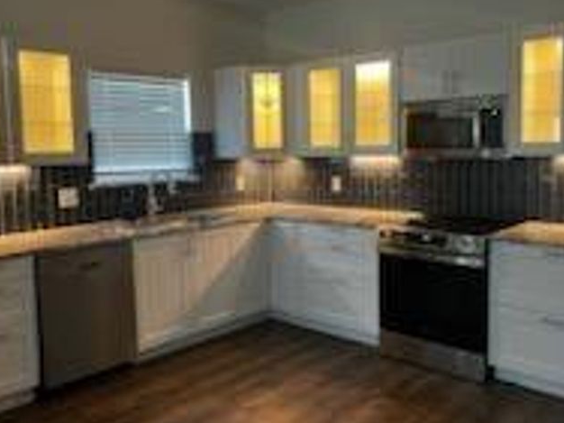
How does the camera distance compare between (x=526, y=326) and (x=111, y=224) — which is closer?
(x=526, y=326)

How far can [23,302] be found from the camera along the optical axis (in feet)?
10.8

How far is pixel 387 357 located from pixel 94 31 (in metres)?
3.19

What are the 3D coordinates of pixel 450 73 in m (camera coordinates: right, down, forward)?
(1.14, -0.94, 3.70)

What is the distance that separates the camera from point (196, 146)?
4857mm

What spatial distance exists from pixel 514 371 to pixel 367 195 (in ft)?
6.16

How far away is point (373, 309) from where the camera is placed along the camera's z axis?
4.00 m

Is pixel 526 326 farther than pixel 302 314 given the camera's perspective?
No

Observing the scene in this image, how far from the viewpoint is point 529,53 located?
133 inches

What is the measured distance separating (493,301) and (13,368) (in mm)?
2856

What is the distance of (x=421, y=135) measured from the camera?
3.93 meters

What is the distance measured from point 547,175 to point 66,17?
3512 mm

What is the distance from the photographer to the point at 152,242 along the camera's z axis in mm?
3887

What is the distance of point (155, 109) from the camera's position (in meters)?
4.63

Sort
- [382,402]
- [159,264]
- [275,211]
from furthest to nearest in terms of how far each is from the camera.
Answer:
1. [275,211]
2. [159,264]
3. [382,402]

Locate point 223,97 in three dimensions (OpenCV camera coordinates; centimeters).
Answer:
(-51, -100, 488)

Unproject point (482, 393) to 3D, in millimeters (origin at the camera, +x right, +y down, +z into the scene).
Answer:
(1201, 1089, 3301)

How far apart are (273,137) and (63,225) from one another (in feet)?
6.07

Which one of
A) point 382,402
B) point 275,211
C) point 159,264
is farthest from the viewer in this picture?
point 275,211

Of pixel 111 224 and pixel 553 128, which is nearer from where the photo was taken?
pixel 553 128

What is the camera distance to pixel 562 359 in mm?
3139

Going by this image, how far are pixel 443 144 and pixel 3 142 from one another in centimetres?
282

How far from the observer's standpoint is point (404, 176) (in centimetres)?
443
